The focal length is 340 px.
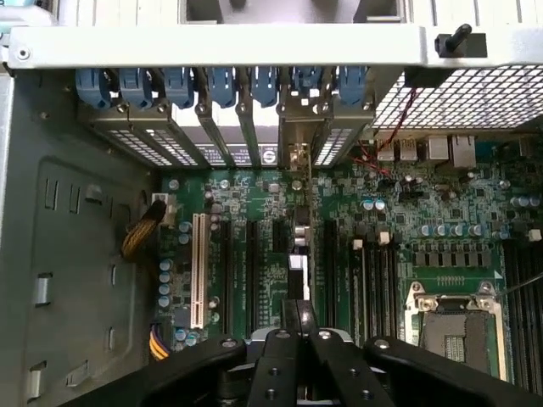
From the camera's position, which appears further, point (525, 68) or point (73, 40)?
point (525, 68)

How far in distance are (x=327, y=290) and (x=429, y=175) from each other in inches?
4.94

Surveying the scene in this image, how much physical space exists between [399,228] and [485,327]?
0.100 metres

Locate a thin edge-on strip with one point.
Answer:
(311,229)

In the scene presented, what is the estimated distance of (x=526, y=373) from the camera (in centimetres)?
25.2

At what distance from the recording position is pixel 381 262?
0.261m

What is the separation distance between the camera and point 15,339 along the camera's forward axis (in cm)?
13.1

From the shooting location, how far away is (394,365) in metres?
0.094

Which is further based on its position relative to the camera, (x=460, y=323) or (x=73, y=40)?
(x=460, y=323)

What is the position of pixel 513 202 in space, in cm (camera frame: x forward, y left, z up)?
(26.7, -19.6, 0.4)

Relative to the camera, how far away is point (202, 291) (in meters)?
0.255

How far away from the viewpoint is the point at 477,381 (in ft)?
0.267

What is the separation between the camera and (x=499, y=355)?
25.4 cm

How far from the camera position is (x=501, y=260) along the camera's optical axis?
263 millimetres

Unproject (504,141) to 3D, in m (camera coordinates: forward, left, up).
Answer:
(0.259, -0.183, 0.052)

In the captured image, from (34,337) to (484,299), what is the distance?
0.290 meters

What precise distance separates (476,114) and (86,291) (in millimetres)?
257

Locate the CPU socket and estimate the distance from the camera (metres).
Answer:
(453,326), 0.256 metres
